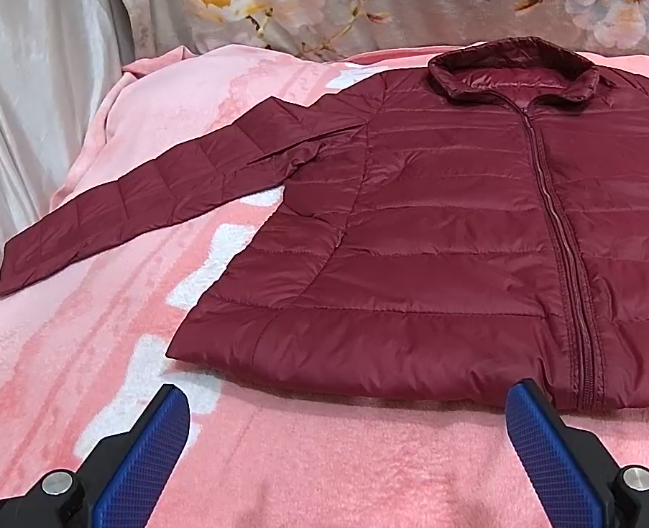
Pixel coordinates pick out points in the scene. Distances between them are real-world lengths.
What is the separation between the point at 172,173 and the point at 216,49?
383 mm

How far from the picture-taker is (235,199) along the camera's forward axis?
18.19 inches

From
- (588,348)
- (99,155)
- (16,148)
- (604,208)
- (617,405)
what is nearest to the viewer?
(617,405)

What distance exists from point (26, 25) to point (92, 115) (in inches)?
8.53

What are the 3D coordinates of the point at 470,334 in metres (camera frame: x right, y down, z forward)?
(0.079, 0.038, 0.230)

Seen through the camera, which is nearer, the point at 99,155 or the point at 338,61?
the point at 99,155

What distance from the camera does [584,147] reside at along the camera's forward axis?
396 mm

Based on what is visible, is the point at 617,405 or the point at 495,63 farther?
the point at 495,63

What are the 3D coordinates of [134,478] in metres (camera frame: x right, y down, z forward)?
(-0.040, 0.044, 0.079)

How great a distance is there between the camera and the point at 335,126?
20.64 inches

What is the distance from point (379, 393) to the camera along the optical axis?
0.23m

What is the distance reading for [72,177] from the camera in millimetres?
610

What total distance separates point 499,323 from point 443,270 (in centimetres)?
6.4

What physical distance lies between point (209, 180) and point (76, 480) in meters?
0.45

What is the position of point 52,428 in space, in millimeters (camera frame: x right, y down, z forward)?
(-202, 119, 268)

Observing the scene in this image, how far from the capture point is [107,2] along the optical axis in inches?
24.60

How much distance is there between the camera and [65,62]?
586 mm

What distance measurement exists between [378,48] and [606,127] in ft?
1.48

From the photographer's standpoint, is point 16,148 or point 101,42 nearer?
point 16,148

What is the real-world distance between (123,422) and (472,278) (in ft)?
0.81

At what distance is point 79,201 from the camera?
0.52m

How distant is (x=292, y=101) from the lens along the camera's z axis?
62.6 cm

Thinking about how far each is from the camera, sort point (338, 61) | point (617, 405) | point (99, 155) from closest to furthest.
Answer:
point (617, 405) < point (99, 155) < point (338, 61)
